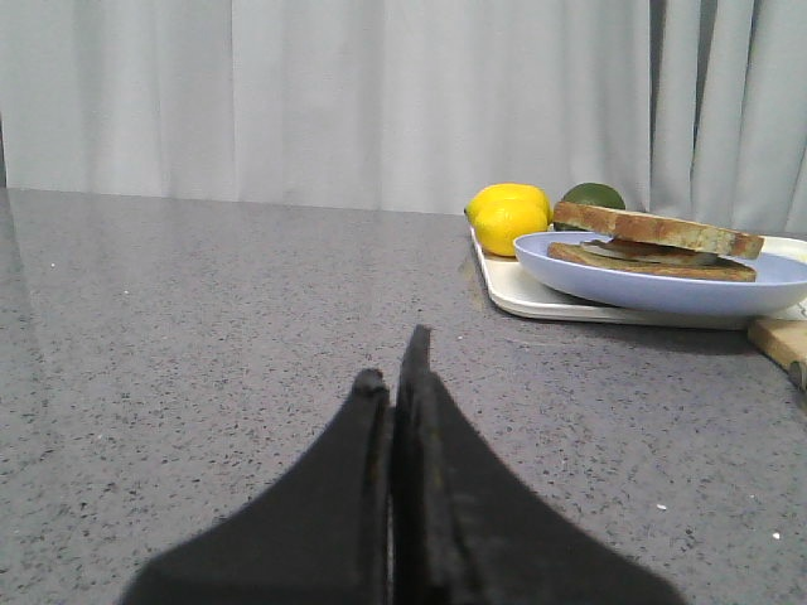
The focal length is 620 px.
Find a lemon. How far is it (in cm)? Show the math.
Location: (502, 221)
Edges: (481, 245), (534, 203)
Span in the image = sqrt((534 - 481)^2 + (245 - 203)^2) = 68 px
Real span: about 6.5 cm
Distance = focal length * real span / span in the image = 620 * 6.5 / 68 = 59.3 cm
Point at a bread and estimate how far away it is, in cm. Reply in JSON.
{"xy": [618, 223], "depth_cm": 43.9}
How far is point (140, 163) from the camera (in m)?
0.777
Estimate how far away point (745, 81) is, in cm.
75.5
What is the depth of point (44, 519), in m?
0.238
